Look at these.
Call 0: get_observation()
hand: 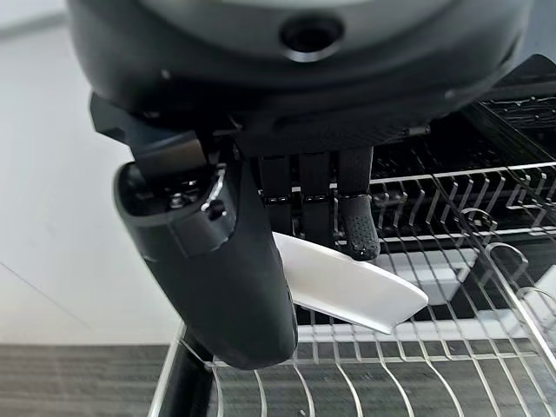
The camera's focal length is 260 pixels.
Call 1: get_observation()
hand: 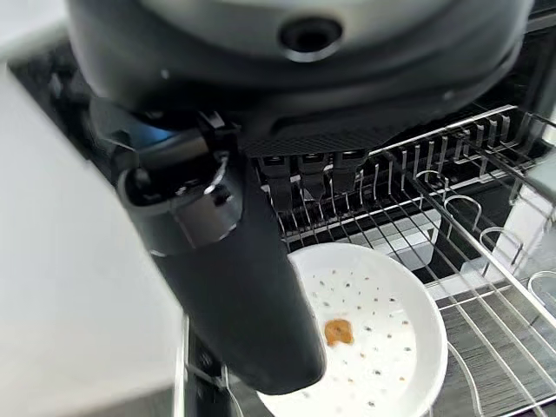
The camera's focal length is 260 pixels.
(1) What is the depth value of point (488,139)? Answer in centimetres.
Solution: About 32.7 centimeters.
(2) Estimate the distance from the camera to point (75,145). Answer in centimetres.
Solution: About 23.4 centimeters.
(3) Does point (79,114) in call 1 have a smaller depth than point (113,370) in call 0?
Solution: Yes.
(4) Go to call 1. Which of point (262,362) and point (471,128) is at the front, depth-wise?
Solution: Point (262,362).
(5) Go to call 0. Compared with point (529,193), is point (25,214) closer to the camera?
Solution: No.
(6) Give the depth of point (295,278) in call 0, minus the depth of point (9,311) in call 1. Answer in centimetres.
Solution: -21.7 centimeters.
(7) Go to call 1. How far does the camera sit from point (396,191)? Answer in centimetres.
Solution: About 35.9 centimeters.
